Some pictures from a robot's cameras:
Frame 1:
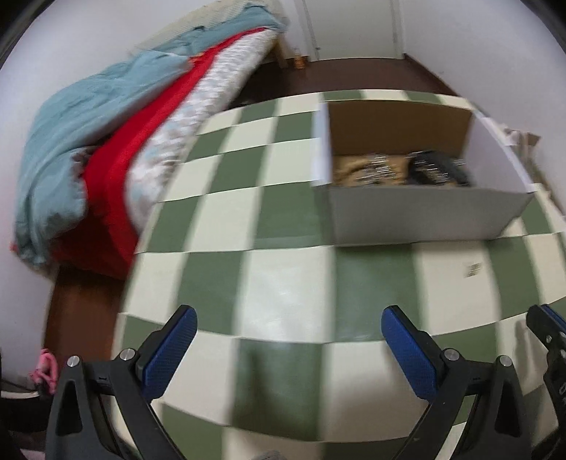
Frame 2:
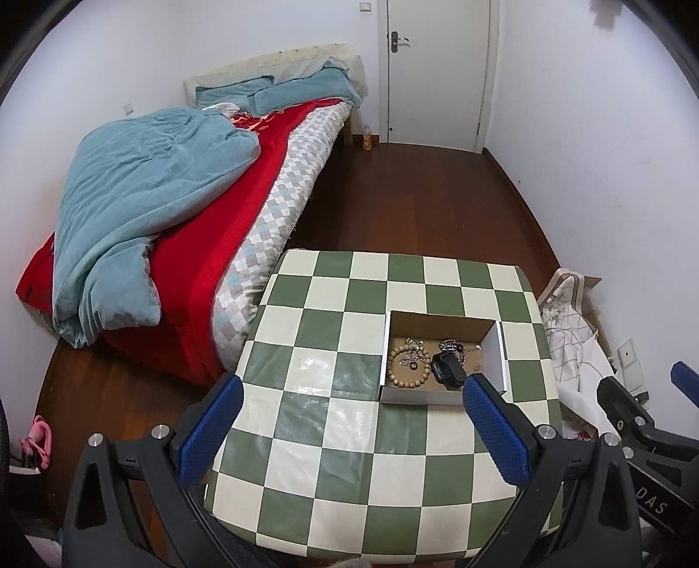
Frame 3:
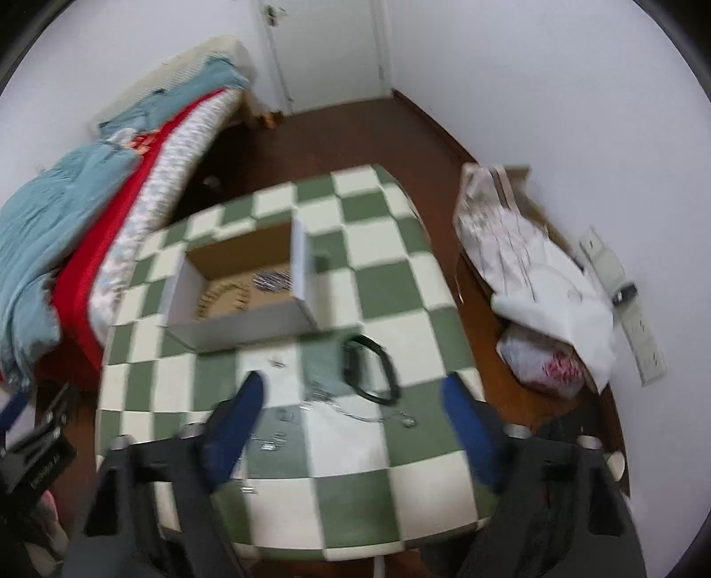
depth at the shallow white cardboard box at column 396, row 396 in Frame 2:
35.0 centimetres
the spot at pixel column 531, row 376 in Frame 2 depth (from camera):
38.3 centimetres
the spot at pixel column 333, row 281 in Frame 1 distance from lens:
17.2 centimetres
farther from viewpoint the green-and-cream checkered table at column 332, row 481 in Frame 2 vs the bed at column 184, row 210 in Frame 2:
the bed
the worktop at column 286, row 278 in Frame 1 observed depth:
18.3 centimetres
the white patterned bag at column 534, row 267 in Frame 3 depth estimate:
59.2 centimetres
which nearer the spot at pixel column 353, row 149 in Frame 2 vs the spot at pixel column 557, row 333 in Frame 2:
the spot at pixel column 557, row 333 in Frame 2
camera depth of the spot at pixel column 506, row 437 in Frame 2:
7.1 centimetres
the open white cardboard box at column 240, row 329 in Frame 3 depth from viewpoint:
28.0 centimetres
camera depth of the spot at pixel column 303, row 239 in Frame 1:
19.9 centimetres
